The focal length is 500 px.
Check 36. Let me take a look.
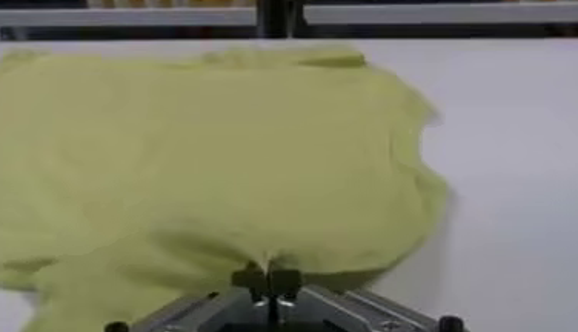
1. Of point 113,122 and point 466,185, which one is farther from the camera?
point 113,122
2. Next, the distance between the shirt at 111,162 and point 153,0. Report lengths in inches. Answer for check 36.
34.2
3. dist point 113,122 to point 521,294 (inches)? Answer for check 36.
14.3
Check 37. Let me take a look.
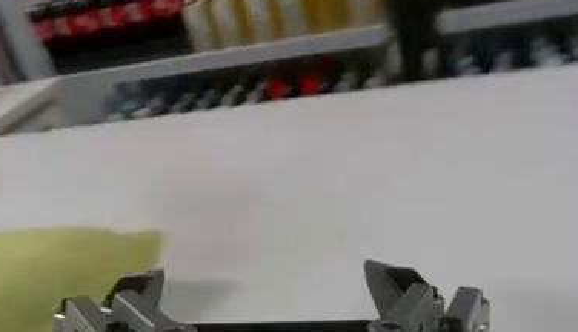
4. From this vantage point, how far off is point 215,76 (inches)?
55.9
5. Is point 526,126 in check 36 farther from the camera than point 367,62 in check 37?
No
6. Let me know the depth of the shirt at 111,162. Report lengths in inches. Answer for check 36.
15.8
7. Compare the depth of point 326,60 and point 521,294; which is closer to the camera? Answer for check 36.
point 521,294
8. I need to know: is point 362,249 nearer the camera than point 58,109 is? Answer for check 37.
Yes
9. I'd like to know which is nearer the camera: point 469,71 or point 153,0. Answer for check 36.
point 469,71
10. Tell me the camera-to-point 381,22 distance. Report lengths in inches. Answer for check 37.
40.0
